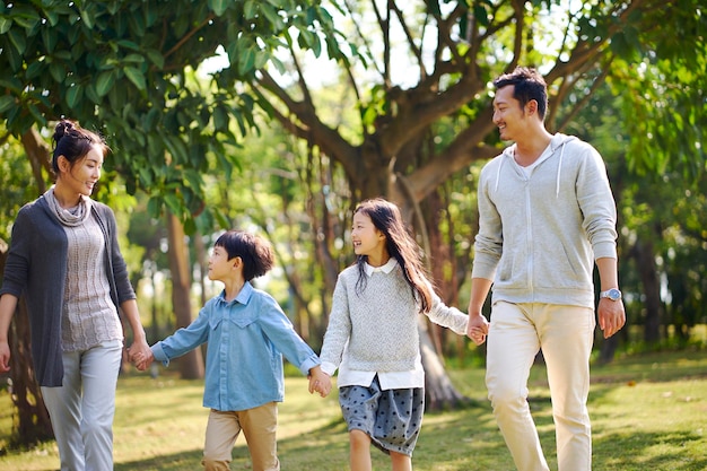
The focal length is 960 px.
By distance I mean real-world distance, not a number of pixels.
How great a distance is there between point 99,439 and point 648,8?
6214mm

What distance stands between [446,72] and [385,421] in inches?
238

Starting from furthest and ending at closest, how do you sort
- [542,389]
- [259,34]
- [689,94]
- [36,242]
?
[542,389] → [689,94] → [259,34] → [36,242]

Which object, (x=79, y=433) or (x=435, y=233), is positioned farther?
(x=435, y=233)

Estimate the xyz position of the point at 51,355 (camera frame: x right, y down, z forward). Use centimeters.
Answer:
(-145, 58, 462)

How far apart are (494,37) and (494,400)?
918cm

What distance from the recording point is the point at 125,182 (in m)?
7.56

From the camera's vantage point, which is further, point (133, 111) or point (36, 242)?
point (133, 111)

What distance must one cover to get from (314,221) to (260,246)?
18.2ft

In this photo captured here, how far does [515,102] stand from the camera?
458 centimetres

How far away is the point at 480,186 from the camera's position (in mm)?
4836

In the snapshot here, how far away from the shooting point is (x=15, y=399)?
847cm

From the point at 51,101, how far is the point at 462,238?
15864 mm

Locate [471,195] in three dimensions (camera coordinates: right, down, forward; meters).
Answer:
(2.39, -0.80, 19.44)

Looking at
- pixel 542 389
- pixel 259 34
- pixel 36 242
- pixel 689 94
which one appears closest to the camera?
pixel 36 242

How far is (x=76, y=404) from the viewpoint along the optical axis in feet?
16.0

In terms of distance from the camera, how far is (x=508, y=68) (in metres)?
9.52

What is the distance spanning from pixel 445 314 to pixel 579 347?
0.90 m

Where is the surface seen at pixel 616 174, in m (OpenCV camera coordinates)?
(5.30, -1.23, 19.39)

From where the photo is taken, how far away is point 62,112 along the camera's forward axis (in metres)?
6.95

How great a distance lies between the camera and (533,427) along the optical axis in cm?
447

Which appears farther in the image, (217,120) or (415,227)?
(415,227)

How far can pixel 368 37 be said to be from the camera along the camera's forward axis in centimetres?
1833
